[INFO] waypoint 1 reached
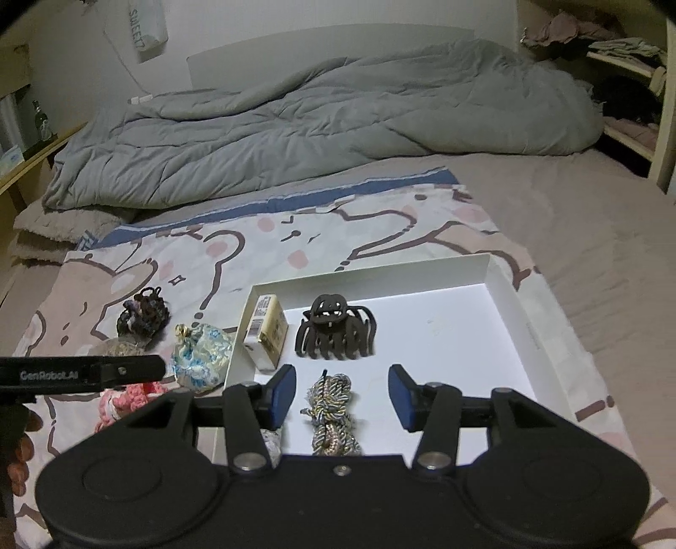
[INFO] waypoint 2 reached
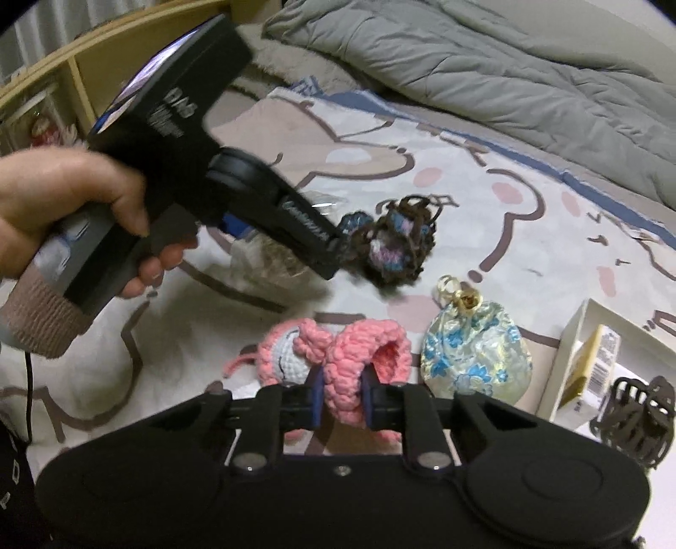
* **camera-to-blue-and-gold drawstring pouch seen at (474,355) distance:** 201 mm.
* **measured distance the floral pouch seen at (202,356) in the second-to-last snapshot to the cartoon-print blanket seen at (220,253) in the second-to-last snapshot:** 241 mm.
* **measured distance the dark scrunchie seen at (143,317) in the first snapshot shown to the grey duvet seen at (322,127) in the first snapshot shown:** 621 mm.
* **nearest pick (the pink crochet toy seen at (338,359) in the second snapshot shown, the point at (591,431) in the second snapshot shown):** The pink crochet toy seen at (338,359) in the second snapshot shown.
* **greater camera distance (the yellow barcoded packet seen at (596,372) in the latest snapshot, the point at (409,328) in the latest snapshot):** The point at (409,328) in the latest snapshot.
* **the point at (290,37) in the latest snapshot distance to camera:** 515 mm.
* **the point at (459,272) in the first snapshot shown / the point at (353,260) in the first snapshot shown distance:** 158 mm.
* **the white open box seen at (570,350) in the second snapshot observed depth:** 179 mm.
